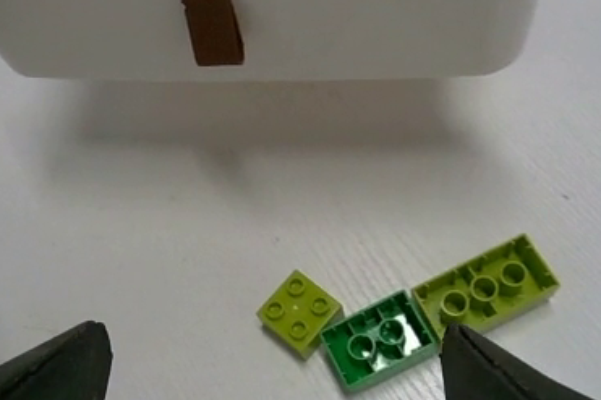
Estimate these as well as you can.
Is the long yellow-green lego at column 488, row 284 closer to the image's left edge than to its right edge? No.
If you walked around to the far side and faced the camera, would the long yellow-green lego at column 488, row 284 be on your left or right relative to the green lego at column 383, row 340? Left.
